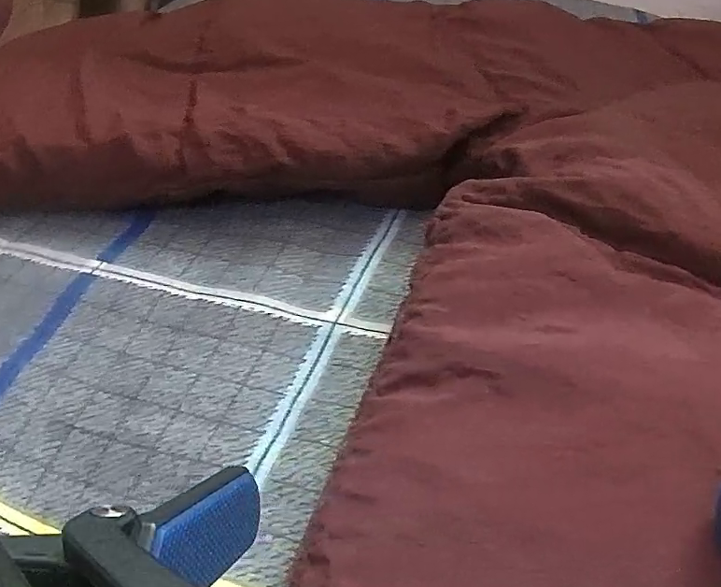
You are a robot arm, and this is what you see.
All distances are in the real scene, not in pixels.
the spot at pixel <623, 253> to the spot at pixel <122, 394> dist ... 17.9 centimetres
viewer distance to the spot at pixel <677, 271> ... 22.1 centimetres
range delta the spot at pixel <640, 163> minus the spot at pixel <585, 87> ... -7.2 centimetres
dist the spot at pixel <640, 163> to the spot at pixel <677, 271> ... 5.6 centimetres
